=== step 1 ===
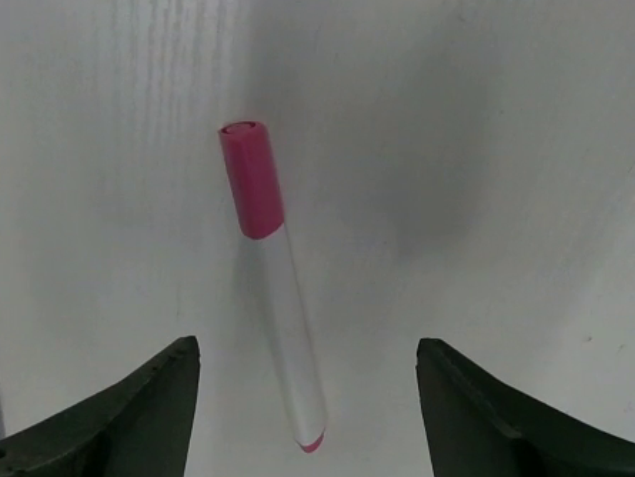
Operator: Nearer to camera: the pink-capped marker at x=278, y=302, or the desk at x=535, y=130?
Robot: desk
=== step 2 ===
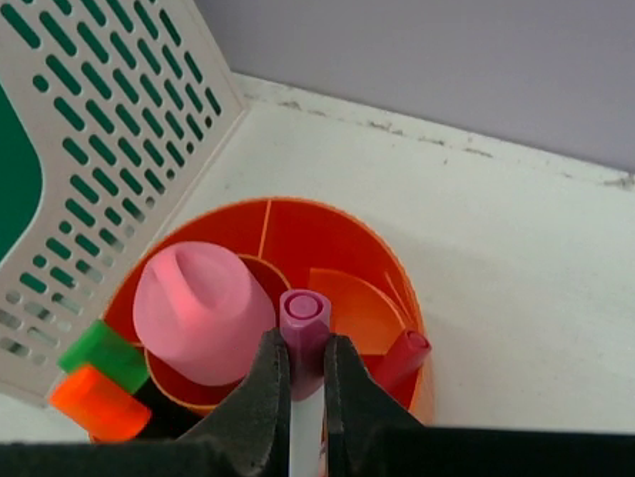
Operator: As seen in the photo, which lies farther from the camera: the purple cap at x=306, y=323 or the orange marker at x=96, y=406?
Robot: orange marker
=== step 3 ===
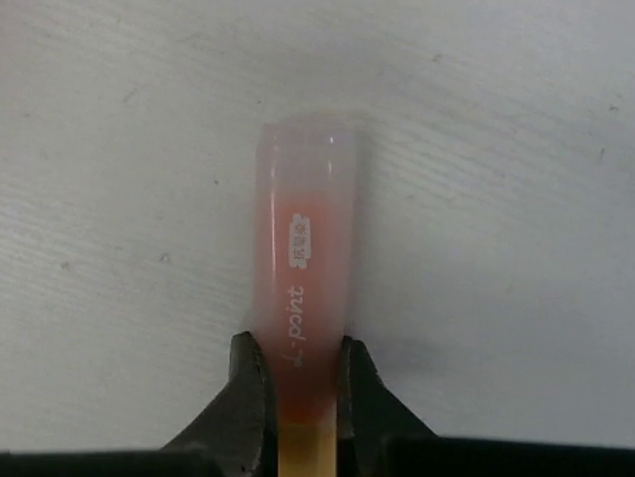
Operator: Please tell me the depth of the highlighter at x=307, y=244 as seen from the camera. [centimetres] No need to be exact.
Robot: 13
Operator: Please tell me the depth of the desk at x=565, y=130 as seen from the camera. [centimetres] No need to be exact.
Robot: 14
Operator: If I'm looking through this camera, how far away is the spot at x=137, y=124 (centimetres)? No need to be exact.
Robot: 14
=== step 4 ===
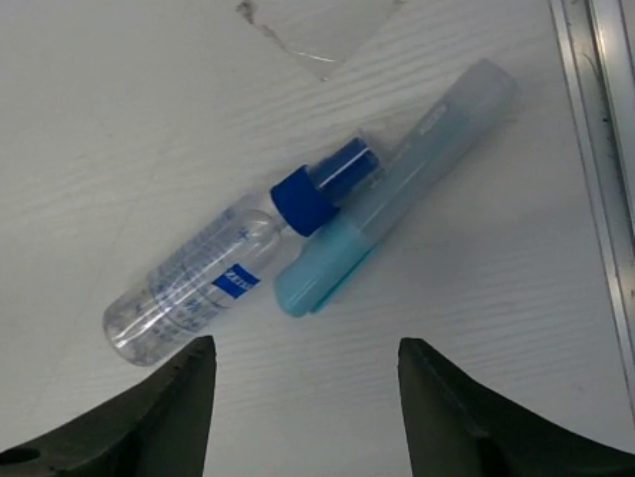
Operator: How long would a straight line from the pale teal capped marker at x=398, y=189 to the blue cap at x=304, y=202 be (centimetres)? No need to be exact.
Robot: 3
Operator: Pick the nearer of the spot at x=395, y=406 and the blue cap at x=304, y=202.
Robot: blue cap at x=304, y=202
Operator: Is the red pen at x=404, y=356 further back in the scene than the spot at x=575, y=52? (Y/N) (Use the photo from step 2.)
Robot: N
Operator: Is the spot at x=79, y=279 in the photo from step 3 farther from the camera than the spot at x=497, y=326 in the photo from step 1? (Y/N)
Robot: N
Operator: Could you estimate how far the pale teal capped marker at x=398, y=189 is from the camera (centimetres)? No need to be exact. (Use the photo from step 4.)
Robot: 20
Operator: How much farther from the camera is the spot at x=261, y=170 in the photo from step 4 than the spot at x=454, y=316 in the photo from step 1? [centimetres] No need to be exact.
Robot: 5
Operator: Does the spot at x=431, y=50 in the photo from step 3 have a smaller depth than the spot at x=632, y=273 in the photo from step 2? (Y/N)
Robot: Y
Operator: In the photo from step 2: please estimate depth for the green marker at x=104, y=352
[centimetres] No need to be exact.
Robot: 23
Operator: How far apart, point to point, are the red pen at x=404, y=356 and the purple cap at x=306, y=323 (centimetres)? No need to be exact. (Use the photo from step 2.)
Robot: 8
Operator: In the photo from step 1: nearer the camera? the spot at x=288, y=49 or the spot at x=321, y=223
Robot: spot at x=288, y=49
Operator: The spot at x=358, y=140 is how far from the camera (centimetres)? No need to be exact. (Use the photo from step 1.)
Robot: 15
